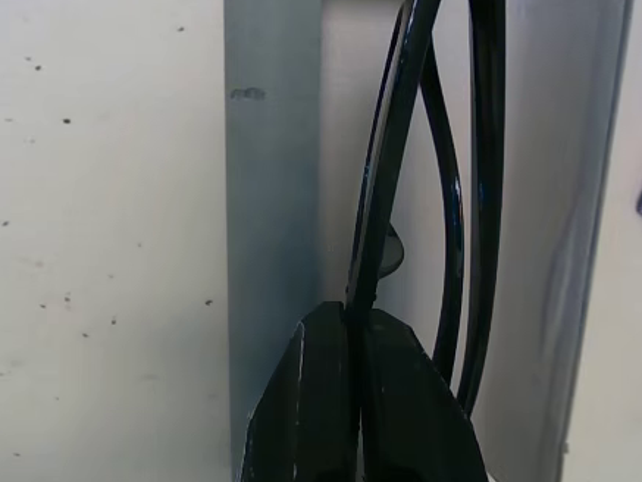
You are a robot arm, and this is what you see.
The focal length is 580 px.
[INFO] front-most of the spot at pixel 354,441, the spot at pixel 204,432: The spot at pixel 354,441
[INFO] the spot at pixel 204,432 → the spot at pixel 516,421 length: 93 mm
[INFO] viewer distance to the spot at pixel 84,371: 161 mm
